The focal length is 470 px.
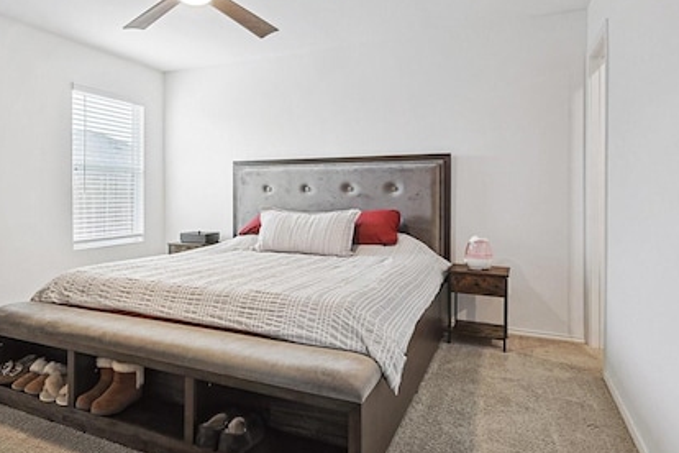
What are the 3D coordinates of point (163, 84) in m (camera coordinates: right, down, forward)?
(-1.96, -1.57, 4.88)

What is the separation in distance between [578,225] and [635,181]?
1.56 m

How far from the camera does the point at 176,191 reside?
4.94m

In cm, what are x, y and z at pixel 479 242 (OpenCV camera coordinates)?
(100, 10, 368)

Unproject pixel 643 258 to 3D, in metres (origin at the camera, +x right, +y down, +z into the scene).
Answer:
(1.21, 0.12, 2.13)

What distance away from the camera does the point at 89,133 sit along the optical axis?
158 inches

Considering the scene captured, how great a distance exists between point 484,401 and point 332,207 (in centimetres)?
204

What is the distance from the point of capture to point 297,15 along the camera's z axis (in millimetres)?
3462

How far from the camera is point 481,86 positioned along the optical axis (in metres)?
3.88

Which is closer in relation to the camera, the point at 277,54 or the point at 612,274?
the point at 612,274

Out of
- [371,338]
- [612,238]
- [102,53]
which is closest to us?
[371,338]

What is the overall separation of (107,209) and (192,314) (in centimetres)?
280

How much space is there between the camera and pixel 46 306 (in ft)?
7.36

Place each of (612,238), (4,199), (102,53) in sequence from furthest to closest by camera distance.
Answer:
(102,53) → (4,199) → (612,238)

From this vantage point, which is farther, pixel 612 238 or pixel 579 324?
pixel 579 324

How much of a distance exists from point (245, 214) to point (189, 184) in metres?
0.84

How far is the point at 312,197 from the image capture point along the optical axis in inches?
167

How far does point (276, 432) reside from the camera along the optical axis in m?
1.95

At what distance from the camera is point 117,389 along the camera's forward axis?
199 centimetres

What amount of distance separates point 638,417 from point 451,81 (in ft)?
8.64

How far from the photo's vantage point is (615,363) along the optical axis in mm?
2701

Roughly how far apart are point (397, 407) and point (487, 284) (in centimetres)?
163
